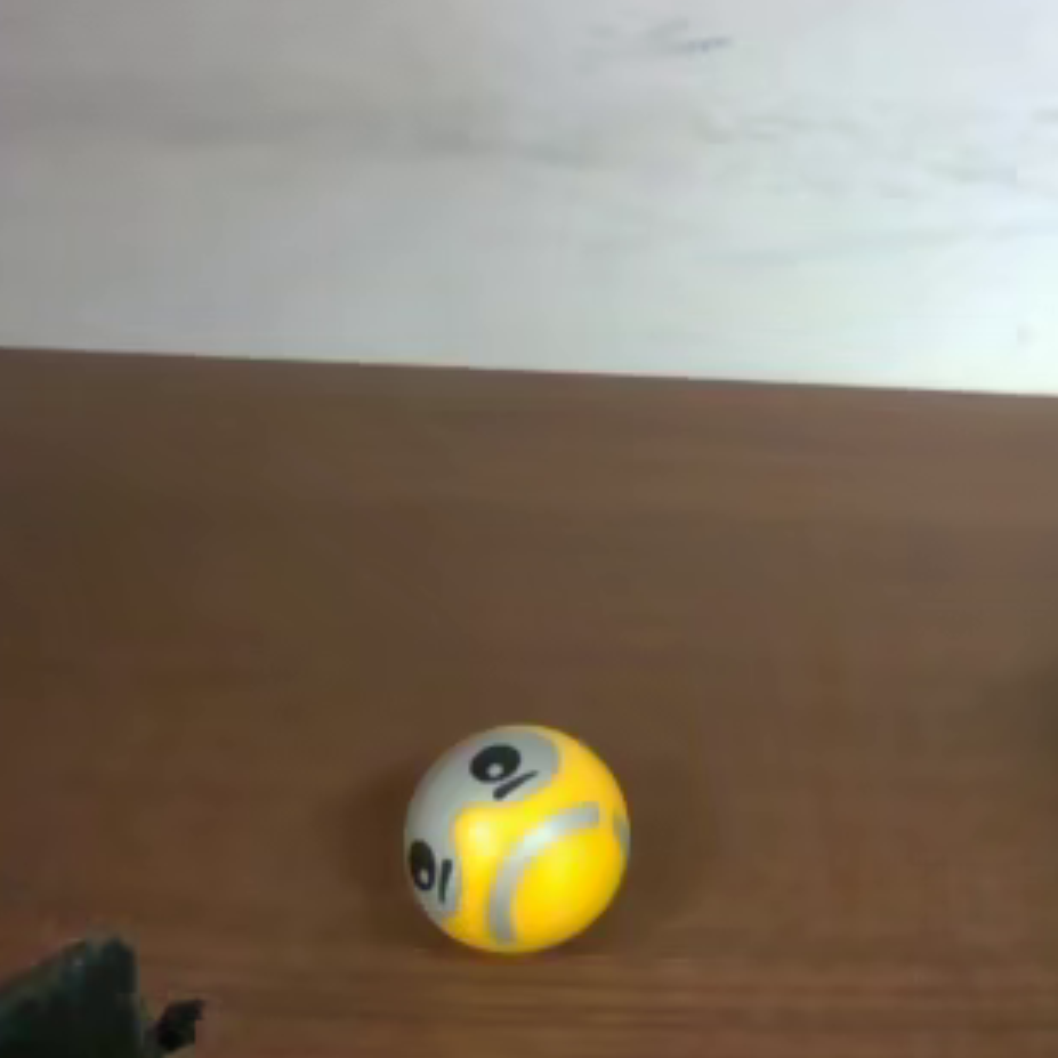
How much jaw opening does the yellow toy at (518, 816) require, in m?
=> 0.056
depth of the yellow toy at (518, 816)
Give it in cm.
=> 26.8
